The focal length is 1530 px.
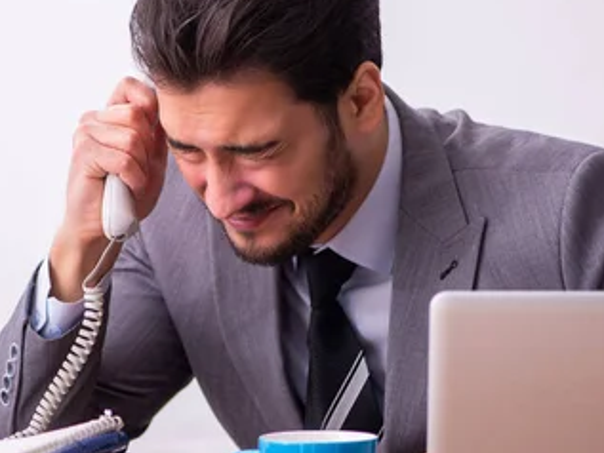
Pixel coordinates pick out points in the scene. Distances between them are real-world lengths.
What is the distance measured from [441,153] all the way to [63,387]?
1.82ft

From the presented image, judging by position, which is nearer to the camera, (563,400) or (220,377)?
(563,400)

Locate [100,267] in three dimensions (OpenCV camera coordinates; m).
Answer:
(-0.24, 0.05, 1.81)

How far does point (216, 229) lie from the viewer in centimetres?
199

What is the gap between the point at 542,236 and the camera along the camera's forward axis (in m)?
1.86

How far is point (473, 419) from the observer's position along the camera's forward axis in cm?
120

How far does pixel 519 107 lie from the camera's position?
4.36m

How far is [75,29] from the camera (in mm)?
4476

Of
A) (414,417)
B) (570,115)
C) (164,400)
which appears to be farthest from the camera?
(570,115)

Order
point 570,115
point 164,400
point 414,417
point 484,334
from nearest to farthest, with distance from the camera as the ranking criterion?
point 484,334, point 414,417, point 164,400, point 570,115

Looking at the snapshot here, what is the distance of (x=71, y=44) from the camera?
4474 millimetres

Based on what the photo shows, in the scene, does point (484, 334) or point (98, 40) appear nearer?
point (484, 334)

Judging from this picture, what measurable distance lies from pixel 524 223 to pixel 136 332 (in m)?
0.54

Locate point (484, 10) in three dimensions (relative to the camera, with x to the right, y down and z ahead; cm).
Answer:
(51, -61, 436)

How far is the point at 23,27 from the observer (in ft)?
14.7

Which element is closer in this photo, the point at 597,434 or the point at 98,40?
the point at 597,434

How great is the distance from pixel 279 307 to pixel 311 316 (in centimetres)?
6

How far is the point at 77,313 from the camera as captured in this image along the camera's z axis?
1817 millimetres

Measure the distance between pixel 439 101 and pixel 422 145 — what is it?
242 cm

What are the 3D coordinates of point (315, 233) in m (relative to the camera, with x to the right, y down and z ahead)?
(0.02, 0.01, 1.88)

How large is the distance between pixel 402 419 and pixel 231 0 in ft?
1.73

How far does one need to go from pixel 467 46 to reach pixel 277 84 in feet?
8.61

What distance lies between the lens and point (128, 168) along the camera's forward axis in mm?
1824
